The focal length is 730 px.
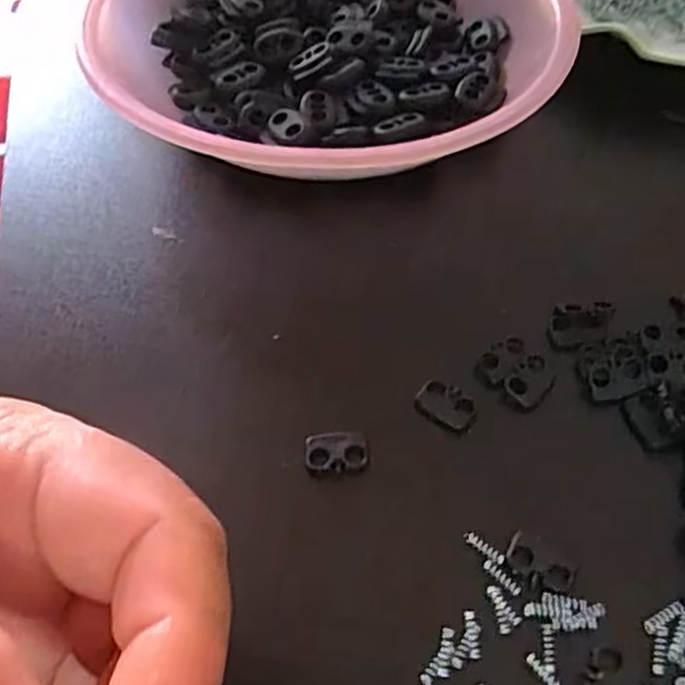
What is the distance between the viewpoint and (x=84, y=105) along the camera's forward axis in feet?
3.265

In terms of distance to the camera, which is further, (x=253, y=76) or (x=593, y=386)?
(x=253, y=76)

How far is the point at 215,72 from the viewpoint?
0.300m

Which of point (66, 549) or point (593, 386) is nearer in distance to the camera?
point (66, 549)

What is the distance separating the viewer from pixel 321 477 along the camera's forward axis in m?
0.209

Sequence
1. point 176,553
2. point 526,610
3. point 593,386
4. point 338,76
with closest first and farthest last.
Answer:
point 176,553 → point 526,610 → point 593,386 → point 338,76

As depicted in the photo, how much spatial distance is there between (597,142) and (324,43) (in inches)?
4.81

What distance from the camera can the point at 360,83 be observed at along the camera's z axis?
28.7 cm

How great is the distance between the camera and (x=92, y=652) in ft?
0.427

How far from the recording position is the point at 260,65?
300 mm

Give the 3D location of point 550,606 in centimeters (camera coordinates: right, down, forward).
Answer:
(5.2, 6.6, 18.1)

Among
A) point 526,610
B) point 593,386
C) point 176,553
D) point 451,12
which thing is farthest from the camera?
point 451,12

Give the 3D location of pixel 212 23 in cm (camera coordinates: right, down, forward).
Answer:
(-5.5, -13.6, 31.2)

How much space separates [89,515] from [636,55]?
27.3 centimetres

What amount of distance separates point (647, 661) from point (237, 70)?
25.4 centimetres

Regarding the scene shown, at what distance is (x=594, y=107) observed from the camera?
11.66 inches

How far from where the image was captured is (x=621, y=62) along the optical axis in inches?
11.38

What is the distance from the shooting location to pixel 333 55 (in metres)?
0.295

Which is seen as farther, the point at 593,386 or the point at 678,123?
the point at 678,123

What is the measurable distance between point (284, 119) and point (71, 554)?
19.4 cm

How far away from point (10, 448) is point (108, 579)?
2.8 centimetres

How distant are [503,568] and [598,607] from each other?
25 mm

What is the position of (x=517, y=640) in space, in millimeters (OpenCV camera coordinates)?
(43, 73, 178)
